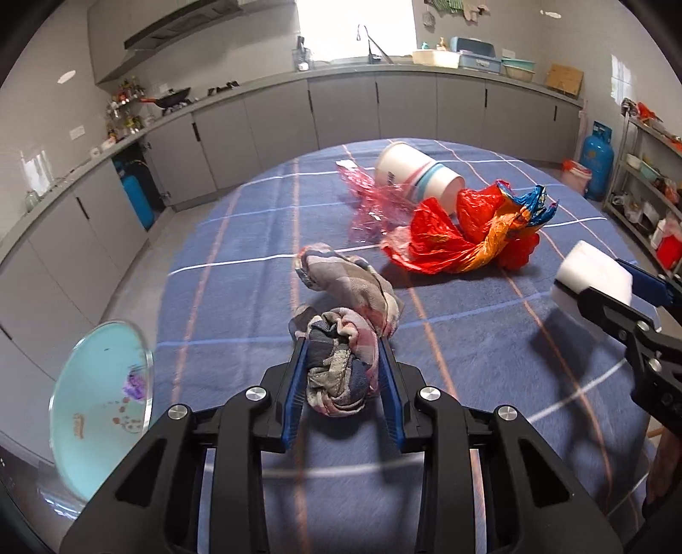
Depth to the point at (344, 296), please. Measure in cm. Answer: 12 cm
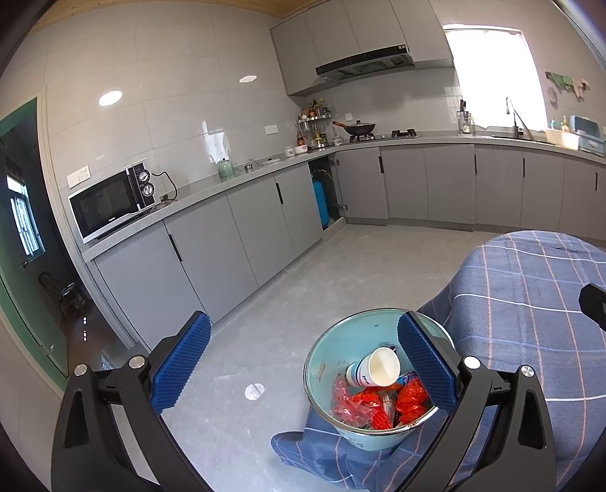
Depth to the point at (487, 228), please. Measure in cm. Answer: 149 cm
